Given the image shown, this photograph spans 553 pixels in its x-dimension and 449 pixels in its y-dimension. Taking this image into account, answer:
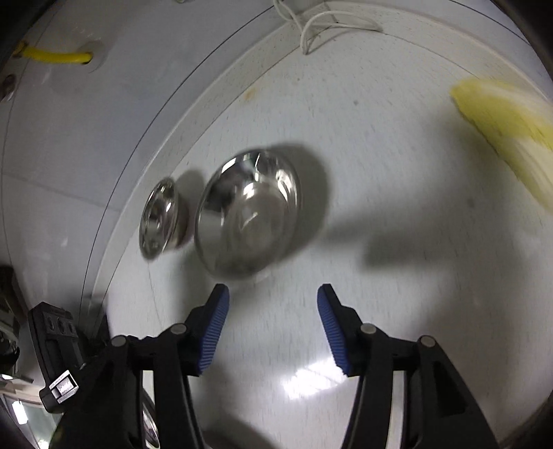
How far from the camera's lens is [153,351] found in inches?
2.55

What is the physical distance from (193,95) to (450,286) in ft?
1.312

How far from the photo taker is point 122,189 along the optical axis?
0.342m

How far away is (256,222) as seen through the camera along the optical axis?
8.43 inches

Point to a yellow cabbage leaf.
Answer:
(511,131)

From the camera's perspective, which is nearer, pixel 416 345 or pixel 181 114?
pixel 416 345

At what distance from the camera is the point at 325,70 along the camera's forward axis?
209 mm

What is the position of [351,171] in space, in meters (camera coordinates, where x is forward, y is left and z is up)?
(0.169, -0.066, 0.053)

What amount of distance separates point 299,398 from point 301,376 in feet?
0.080

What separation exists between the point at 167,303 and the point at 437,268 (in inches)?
13.20

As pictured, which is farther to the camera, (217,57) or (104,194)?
(104,194)

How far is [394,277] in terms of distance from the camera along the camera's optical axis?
0.133m

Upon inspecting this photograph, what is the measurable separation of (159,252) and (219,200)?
12.7 cm

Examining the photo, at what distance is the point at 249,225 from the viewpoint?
0.219m

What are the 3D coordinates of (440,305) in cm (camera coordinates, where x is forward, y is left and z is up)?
(10.8, -11.6, -5.1)

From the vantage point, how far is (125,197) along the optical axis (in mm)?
359

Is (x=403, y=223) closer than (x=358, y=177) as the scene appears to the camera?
Yes

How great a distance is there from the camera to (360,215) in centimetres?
15.8
